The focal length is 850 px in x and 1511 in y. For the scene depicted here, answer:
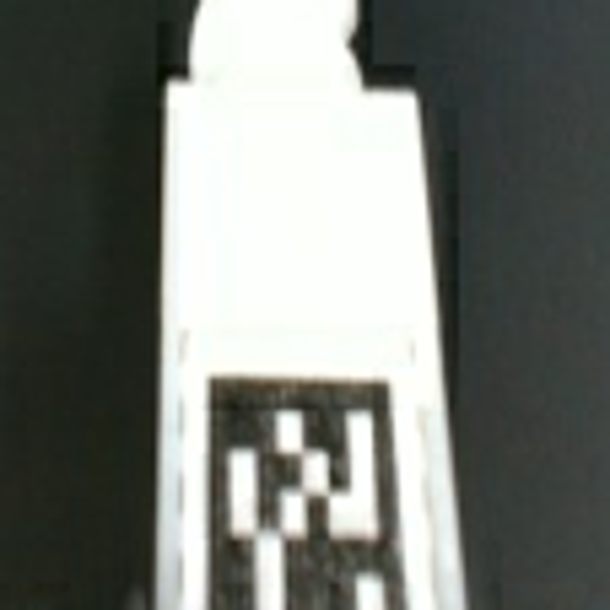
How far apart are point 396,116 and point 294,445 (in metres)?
0.02

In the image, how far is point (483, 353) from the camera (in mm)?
131

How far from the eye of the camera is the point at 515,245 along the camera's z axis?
13.8 cm

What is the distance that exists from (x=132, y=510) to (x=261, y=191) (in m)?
0.04

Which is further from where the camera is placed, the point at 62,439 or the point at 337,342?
the point at 62,439

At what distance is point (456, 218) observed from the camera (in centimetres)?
13.8

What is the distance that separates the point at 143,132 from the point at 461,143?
2.06 inches

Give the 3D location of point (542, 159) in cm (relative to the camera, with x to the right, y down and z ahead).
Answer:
(3.9, -1.4, 14.3)

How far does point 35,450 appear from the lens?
0.383 feet

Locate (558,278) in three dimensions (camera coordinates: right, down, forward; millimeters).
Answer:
(40, -2, 137)

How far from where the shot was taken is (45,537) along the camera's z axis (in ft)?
0.37

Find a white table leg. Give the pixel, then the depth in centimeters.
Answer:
(299,229), 10.0 centimeters

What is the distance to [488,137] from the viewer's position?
0.14 m

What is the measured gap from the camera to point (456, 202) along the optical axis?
139 mm

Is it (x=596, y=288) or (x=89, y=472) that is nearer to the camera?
(x=89, y=472)

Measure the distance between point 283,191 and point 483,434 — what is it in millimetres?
44

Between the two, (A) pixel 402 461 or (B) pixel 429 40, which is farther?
(B) pixel 429 40

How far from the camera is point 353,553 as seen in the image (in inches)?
3.44
